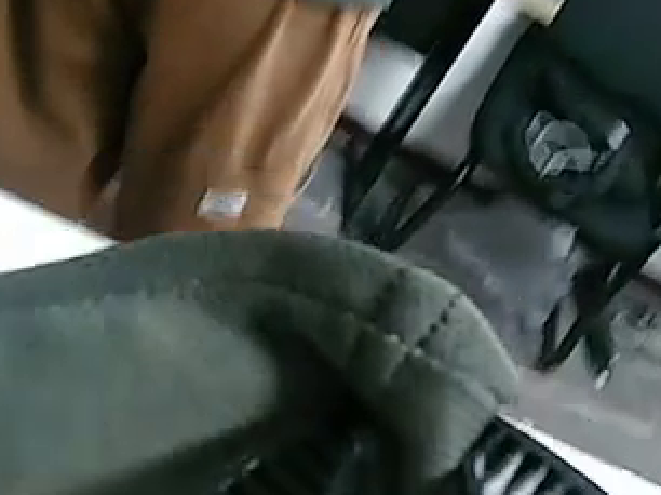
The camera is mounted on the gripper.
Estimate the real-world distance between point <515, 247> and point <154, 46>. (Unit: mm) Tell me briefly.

The distance of point <515, 247> from point <154, 46> is about 1632 mm.

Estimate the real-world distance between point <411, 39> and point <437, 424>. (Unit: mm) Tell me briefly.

The distance of point <411, 39> from point <437, 424> is about 2019 mm.

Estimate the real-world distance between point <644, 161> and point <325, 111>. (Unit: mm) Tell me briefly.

The distance of point <644, 161> from point <325, 111> is about 1159 mm.

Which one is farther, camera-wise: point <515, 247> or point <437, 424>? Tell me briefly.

Of point <515, 247> and point <437, 424>, the camera is farther from point <515, 247>.

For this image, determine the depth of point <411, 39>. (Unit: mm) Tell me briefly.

Point <411, 39> lies at roughly 2083 mm from the camera.

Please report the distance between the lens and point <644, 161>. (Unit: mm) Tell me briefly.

In camera coordinates, point <644, 161> has a depth of 2043 mm.

